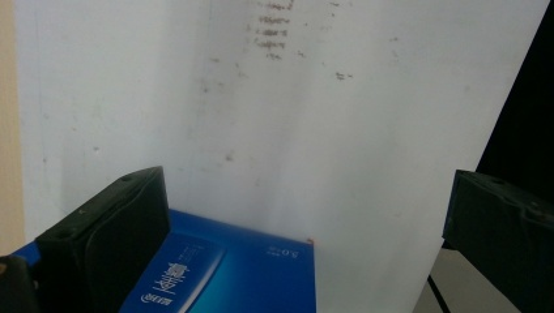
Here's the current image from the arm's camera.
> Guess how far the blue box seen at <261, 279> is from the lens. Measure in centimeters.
Approximately 25.6 centimeters.
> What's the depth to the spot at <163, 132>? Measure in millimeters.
Depth: 312 millimeters.
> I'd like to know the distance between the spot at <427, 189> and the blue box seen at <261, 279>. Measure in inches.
Roughly 7.8 inches in a straight line.
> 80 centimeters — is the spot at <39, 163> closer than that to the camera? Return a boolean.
true
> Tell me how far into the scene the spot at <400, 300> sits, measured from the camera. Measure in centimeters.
I'd say 34.7 centimeters.
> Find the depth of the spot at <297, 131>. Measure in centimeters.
Roughly 30.0 centimeters from the viewpoint.
